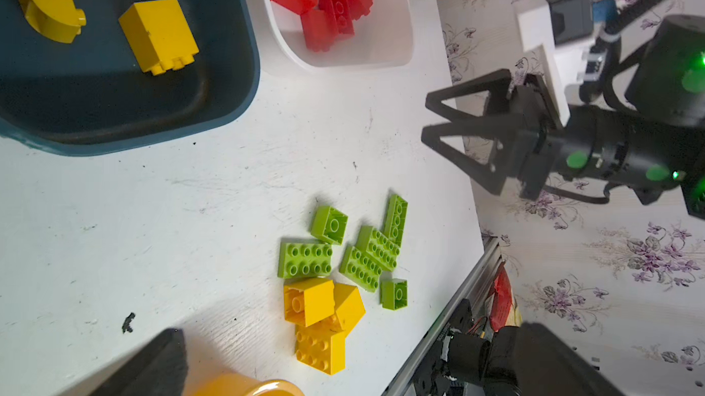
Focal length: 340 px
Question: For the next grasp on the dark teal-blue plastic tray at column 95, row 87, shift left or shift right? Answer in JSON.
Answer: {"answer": "left"}

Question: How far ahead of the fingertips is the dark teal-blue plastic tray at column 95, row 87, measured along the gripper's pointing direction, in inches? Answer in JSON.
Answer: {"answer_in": 6.5}

